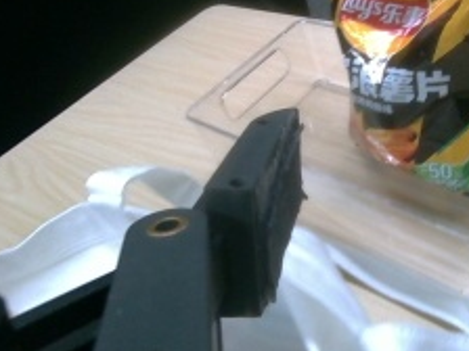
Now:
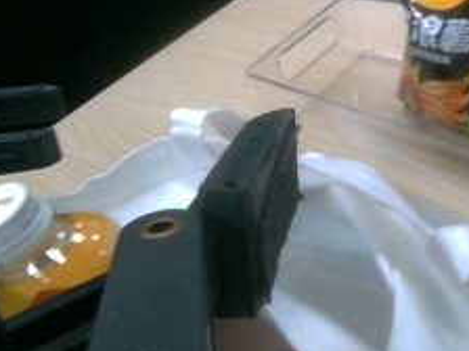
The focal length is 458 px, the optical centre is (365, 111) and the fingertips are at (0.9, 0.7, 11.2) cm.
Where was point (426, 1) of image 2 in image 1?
[365, 48]
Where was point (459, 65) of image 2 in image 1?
[402, 115]
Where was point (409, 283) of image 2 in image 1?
out of view
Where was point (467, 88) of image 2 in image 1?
[413, 136]
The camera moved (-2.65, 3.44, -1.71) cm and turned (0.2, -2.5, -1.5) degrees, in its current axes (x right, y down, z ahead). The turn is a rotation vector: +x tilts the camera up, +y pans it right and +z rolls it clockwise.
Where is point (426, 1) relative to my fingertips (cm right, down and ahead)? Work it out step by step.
Match in image 1: (365, 48)
Lens distortion: small
Corrected for the turn = (365, 48) rotated by (-0.2, 2.5, 1.5) degrees = (387, 50)
Shift in y = 50 − 1 = 49 px
Pixels from centre = 50 − 111 = -61 px
Depth = (focal length × move down − pixels from centre × move ahead) ÷ shift = (458 × 3.44 − (-61) × (-1.71)) ÷ 49 = (1575.52 − 104.31) ÷ 49 = 1471.21 ÷ 49 = 30.0 cm
Right of the camera = (x − centre x) × depth ÷ focal length = (426 − 365) × 30.0 ÷ 458 = 4.0 cm
Down from the camera = (y − centre y) × depth ÷ focal length = (1 − 111) × 30.0 ÷ 458 = -7.2 cm
From the fingertips = (right, down, depth) − fingertips = (4.0, -7.2, 30.0) − (0.9, 0.7, 11.2) = (3.1, -7.9, 18.8) cm
Between the fingers? no
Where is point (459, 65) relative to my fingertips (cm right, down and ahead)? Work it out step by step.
Match in image 1: (402, 115)
Lens distortion: small
Corrected for the turn = (402, 115) rotated by (-0.2, 2.5, 1.5) degrees = (422, 118)
Shift in y = 118 − 65 = 53 px
Pixels from centre = 118 − 111 = 7 px
Depth = (focal length × move down − pixels from centre × move ahead) ÷ shift = (458 × 3.44 − 7 × (-1.71)) ÷ 53 = (1575.52 − (-11.97)) ÷ 53 = 1587.49 ÷ 53 = 30.0 cm
Right of the camera = (x − centre x) × depth ÷ focal length = (459 − 365) × 30.0 ÷ 458 = 6.2 cm
Down from the camera = (y − centre y) × depth ÷ focal length = (65 − 111) × 30.0 ÷ 458 = -3.0 cm
From the fingertips = (right, down, depth) − fingertips = (6.2, -3.0, 30.0) − (0.9, 0.7, 11.2) = (5.3, -3.7, 18.8) cm
Between the fingers? no
